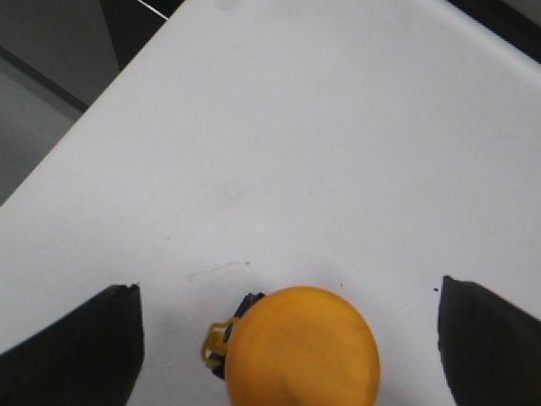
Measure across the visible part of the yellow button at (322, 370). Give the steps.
Physical size ≈ 3.8 cm
Edge pixels: (225, 370), (379, 370)
Apparent size = 379 − 225 = 154 px
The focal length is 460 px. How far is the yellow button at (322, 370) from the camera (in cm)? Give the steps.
Depth = focal length × physical size / apparent size = 460 × 3.8 / 154 = 11.4 cm
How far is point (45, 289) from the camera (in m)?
0.174
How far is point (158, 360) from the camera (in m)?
0.176
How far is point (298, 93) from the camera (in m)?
0.217
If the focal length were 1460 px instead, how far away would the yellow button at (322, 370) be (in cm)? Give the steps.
Depth = focal length × physical size / apparent size = 1460 × 3.8 / 154 = 36.0 cm
